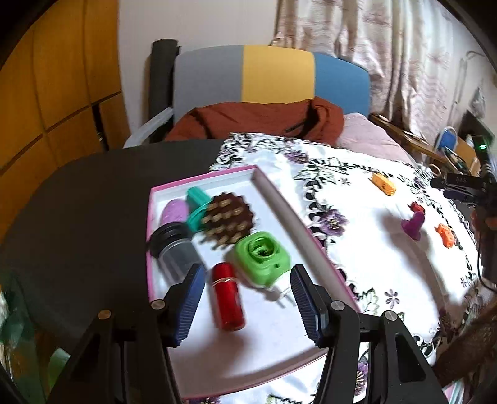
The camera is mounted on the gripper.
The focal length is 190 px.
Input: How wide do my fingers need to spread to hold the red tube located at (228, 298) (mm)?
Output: Approximately 23 millimeters.
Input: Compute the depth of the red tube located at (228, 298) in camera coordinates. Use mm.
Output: It's about 174 millimeters away.
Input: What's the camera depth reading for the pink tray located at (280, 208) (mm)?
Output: I'd say 283 millimeters.
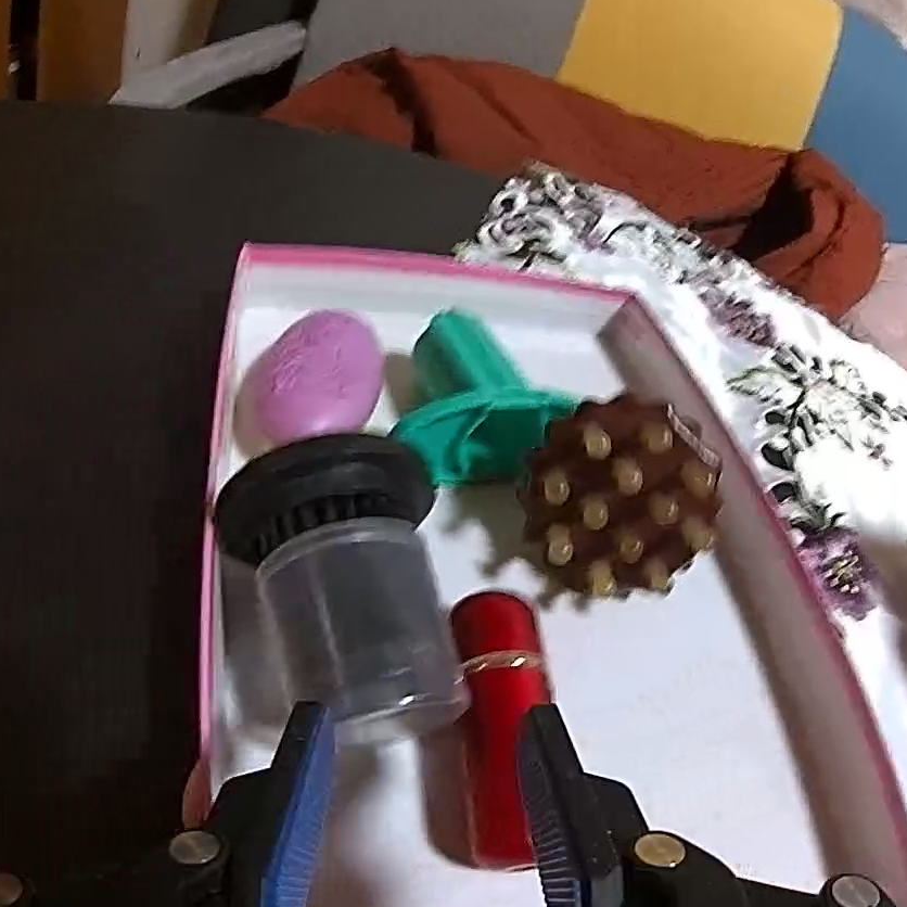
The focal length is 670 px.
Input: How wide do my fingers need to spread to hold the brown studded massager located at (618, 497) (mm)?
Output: Approximately 60 millimeters.
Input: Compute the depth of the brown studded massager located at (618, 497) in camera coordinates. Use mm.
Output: It's about 188 millimeters away.
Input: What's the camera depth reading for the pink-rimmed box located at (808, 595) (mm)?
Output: I'd say 203 millimeters.
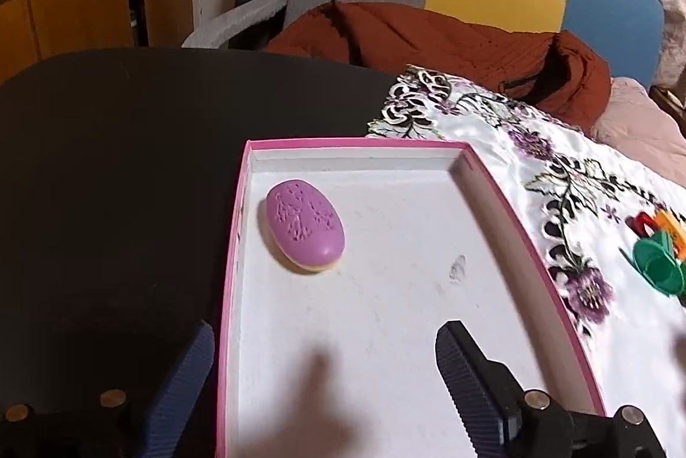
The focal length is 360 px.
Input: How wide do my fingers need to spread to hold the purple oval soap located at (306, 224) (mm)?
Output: Approximately 44 millimeters.
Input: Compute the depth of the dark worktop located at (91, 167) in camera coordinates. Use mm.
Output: It's about 291 millimeters away.
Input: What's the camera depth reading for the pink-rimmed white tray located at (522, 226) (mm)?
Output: I'd say 227 millimeters.
